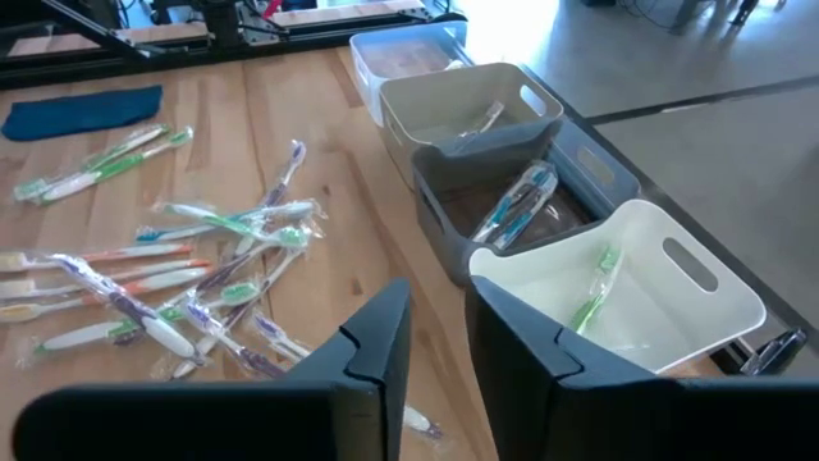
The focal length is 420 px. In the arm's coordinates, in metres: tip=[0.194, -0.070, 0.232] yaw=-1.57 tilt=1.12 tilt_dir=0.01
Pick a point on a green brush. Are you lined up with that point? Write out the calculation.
Green brush: at (595, 288)
Going straight down, the gripper lands: below the picture
Offset right in the picture ≈ 0.163 m
Offset up in the picture ≈ 0.165 m
Picture right, in the arm's axes = (cos(yaw), sin(yaw)) = (cos(-1.57), sin(-1.57)) = (0.001, -1.000)
Picture up, in the arm's axes = (-sin(yaw), cos(yaw)) = (1.000, 0.001)
Move = offset right × picture right + offset up × picture up = 0.163 × (0.001, -1.000) + 0.165 × (1.000, 0.001) = (0.165, -0.163) m
Goal = tip + move = (0.194, -0.070) + (0.165, -0.163) = (0.359, -0.233) m
Length of the move = √(0.165² + (-0.163)²) = 0.232 m
Lined up (within 0.02 m)? 0.232 ≥ 0.02, so no
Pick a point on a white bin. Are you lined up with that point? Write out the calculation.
White bin: at (666, 301)
Going straight down, the gripper lands: below the picture
Offset right in the picture ≈ 0.227 m
Offset up in the picture ≈ 0.154 m
Picture right, in the arm's axes = (cos(yaw), sin(yaw)) = (cos(-1.57), sin(-1.57)) = (0.001, -1.000)
Picture up, in the arm's axes = (-sin(yaw), cos(yaw)) = (1.000, 0.001)
Move = offset right × picture right + offset up × picture up = 0.227 × (0.001, -1.000) + 0.154 × (1.000, 0.001) = (0.154, -0.227) m
Goal = tip + move = (0.194, -0.070) + (0.154, -0.227) = (0.348, -0.297) m
Length of the move = √(0.154² + (-0.227)²) = 0.274 m
Lined up (within 0.02 m)? 0.274 ≥ 0.02, so no
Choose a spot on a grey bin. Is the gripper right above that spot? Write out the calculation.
Grey bin: at (562, 167)
Going straight down, the gripper lands: below the picture
Offset right in the picture ≈ 0.165 m
Offset up in the picture ≈ 0.321 m
Picture right, in the arm's axes = (cos(yaw), sin(yaw)) = (cos(-1.57), sin(-1.57)) = (0.001, -1.000)
Picture up, in the arm's axes = (-sin(yaw), cos(yaw)) = (1.000, 0.001)
Move = offset right × picture right + offset up × picture up = 0.165 × (0.001, -1.000) + 0.321 × (1.000, 0.001) = (0.321, -0.165) m
Goal = tip + move = (0.194, -0.070) + (0.321, -0.165) = (0.515, -0.235) m
Length of the move = √(0.321² + (-0.165)²) = 0.361 m
Lined up (within 0.02 m)? 0.361 ≥ 0.02, so no
